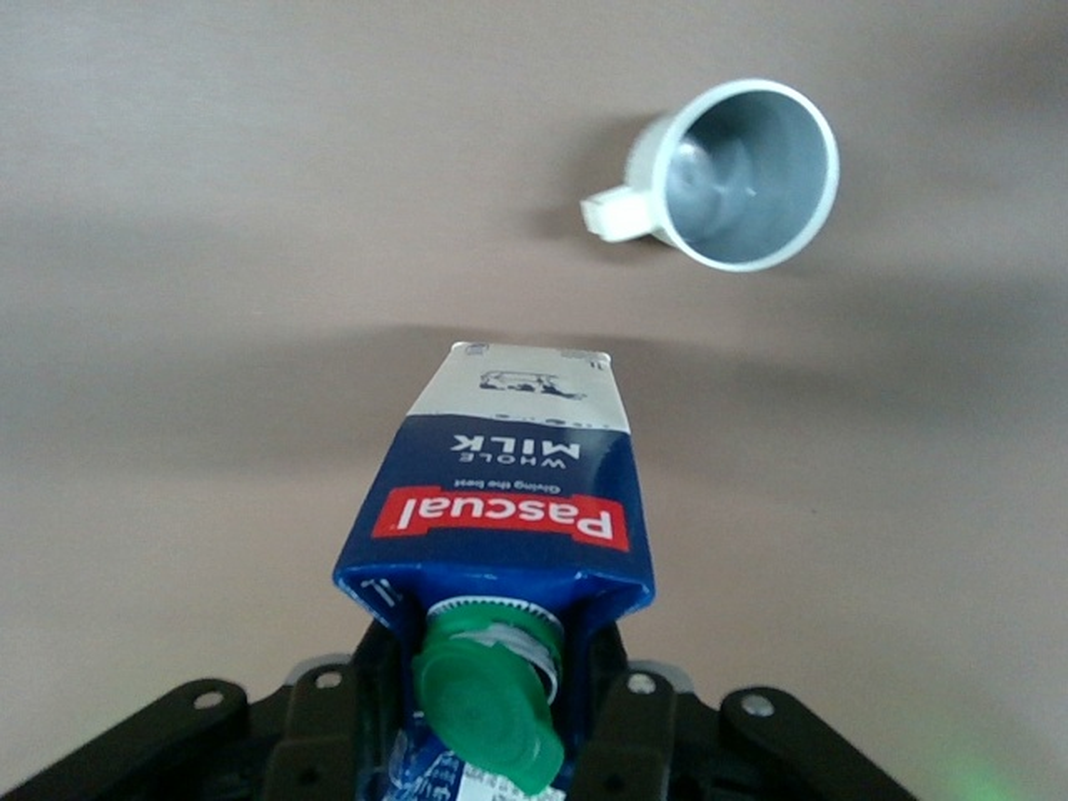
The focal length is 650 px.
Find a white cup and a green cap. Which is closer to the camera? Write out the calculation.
White cup: pixel (731, 176), depth ~ 37.8 cm
Green cap: pixel (479, 693), depth ~ 12.7 cm
Depths: 12.7 < 37.8
Closer: green cap
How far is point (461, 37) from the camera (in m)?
0.351
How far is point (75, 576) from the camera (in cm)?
44.5
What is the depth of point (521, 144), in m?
0.370
